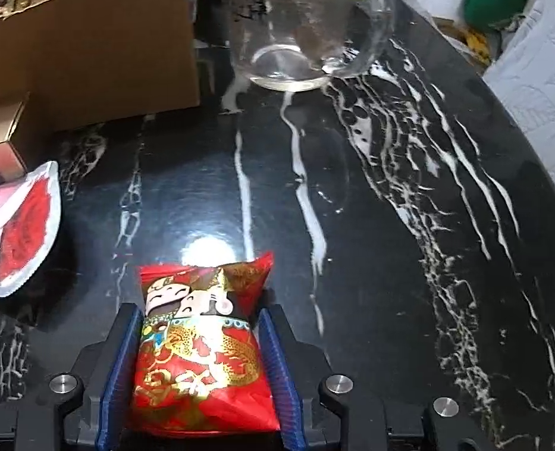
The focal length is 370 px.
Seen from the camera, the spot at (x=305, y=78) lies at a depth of 20.8 centimetres.
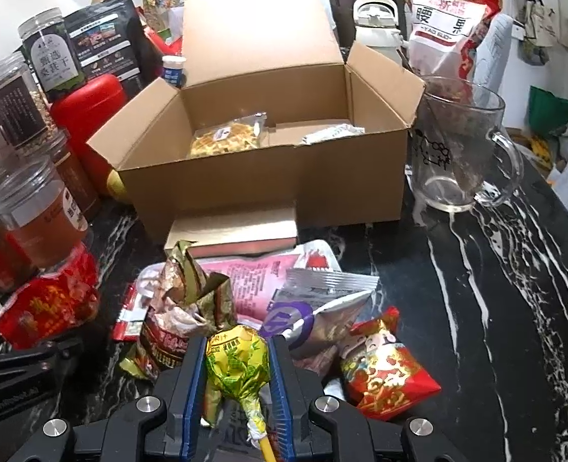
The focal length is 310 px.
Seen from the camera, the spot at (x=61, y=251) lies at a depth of 26.3 centimetres.
